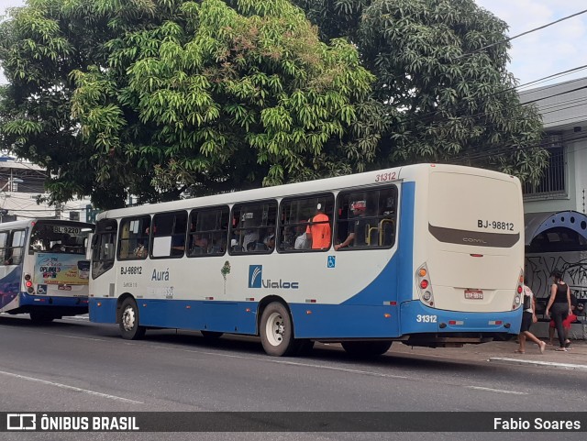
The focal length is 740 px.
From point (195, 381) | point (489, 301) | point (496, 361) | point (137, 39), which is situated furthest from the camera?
point (137, 39)

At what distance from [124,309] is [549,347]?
32.4 feet

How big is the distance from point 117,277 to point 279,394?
9752 mm

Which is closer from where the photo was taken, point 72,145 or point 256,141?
point 256,141

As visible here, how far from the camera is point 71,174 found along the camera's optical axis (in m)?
19.4

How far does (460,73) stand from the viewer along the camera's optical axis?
1711cm

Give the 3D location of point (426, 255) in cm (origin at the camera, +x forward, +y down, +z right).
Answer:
(1111, 53, 200)

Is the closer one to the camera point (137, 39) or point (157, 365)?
point (157, 365)

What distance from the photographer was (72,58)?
18.2 metres

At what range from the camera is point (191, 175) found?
17.1 m

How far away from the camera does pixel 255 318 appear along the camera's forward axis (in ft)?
45.8

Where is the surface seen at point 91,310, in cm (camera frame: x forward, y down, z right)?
(1869, 228, -513)

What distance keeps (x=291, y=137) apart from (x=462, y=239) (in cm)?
560

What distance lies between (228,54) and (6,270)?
36.0 ft

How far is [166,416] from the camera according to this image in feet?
24.9

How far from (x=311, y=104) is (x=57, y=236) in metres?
9.98

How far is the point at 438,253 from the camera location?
36.8ft

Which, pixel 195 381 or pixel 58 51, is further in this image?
pixel 58 51

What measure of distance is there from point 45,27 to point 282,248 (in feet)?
28.3

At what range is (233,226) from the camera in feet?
47.9

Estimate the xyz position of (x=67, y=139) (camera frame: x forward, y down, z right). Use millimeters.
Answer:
(18781, -2059, -5768)

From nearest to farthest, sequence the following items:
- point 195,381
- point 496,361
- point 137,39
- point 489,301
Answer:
1. point 195,381
2. point 489,301
3. point 496,361
4. point 137,39

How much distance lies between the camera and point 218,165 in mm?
17078
